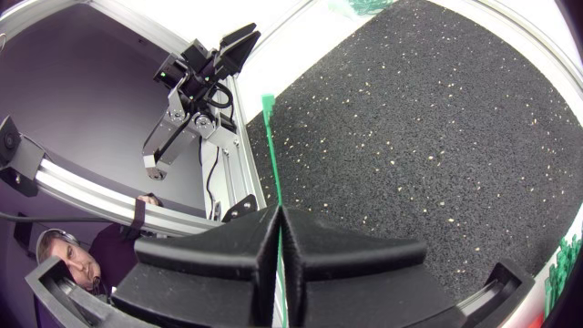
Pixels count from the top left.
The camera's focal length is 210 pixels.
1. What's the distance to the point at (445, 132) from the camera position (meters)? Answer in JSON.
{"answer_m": 0.228}
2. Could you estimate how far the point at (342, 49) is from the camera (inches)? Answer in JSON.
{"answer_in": 16.7}
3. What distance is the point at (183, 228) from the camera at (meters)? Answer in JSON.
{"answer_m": 0.252}
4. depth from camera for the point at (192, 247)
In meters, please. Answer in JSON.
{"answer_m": 0.040}
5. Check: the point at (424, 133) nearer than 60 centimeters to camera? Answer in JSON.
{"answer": true}
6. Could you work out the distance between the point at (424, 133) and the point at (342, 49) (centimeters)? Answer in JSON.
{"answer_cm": 28.3}
